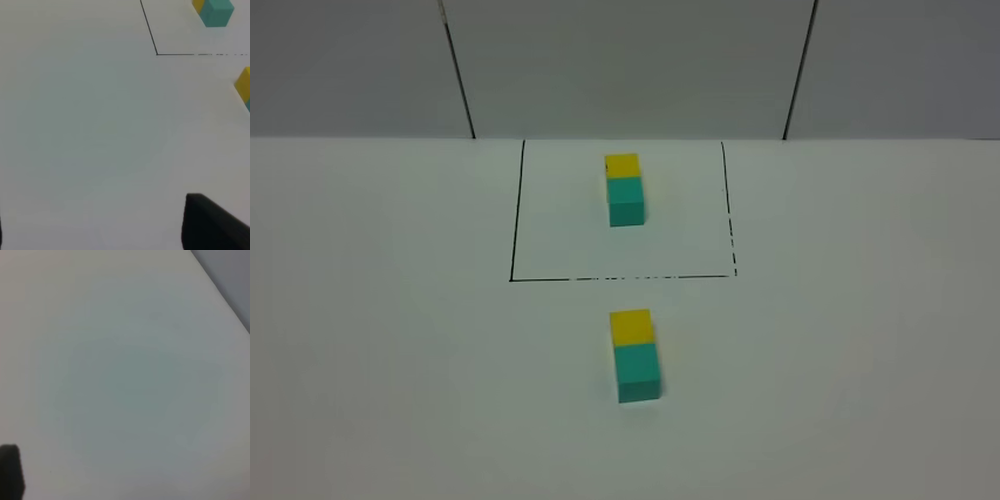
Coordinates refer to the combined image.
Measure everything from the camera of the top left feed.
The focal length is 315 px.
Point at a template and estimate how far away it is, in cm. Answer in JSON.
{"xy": [214, 11], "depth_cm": 49.6}
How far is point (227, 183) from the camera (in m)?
0.338
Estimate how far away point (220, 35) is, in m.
0.502
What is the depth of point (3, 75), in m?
0.422
